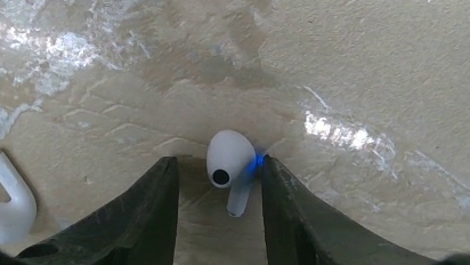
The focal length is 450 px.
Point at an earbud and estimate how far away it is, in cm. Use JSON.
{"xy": [5, 223], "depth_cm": 14.6}
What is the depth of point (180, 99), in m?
0.14
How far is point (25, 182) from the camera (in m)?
0.15
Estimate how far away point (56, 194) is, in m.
0.16
